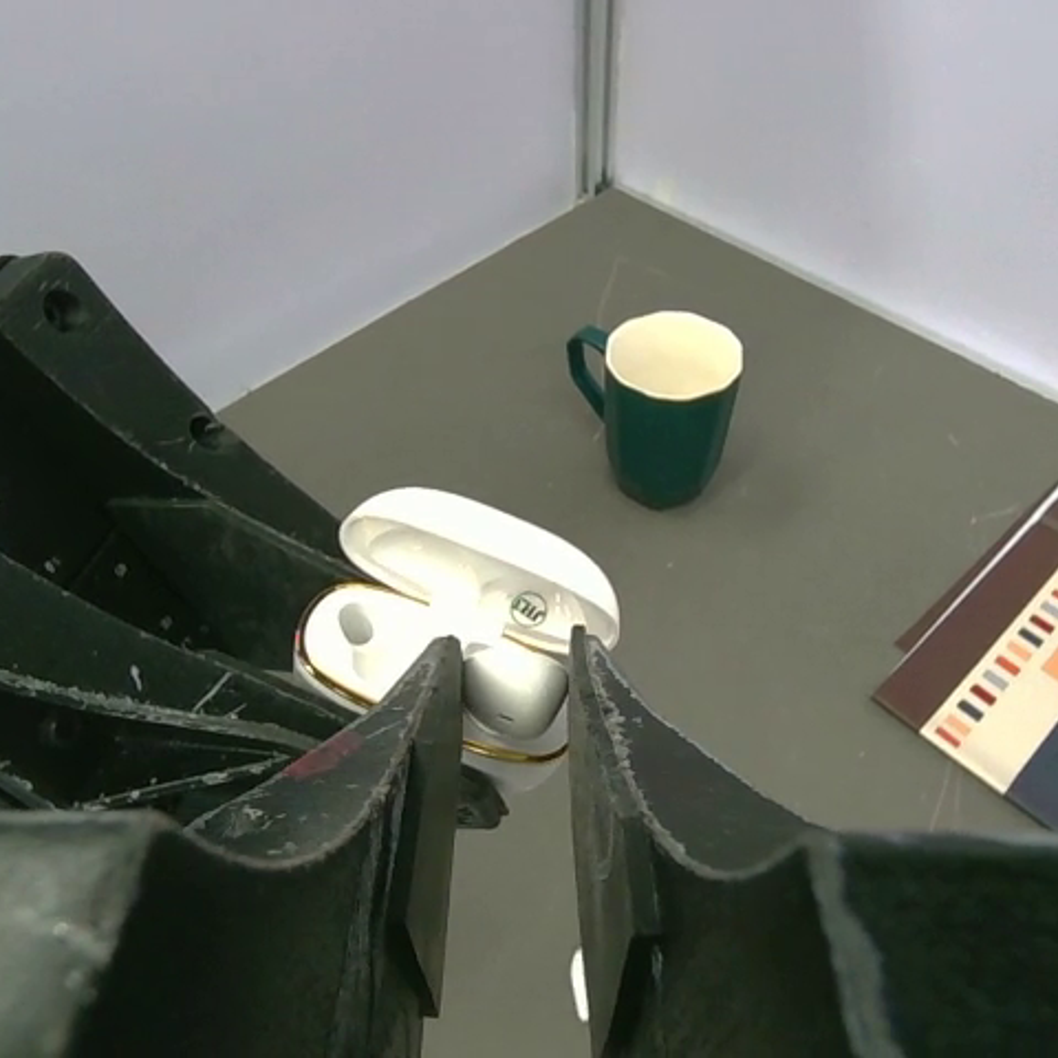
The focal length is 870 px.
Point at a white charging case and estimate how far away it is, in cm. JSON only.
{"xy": [466, 571], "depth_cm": 15.5}
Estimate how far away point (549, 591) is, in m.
0.150
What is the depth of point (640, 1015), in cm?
7.2
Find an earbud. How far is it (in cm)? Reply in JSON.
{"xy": [516, 684], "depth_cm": 14.6}
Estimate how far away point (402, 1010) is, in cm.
8.6
